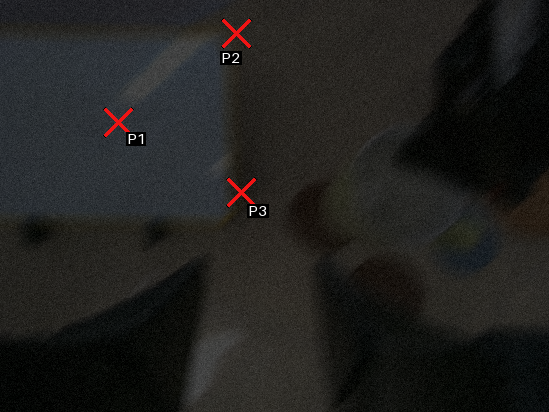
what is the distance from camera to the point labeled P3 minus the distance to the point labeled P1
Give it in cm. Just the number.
6.9

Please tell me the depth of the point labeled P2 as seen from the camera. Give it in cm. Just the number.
51.9

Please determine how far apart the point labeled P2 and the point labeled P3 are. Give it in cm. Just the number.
26.6

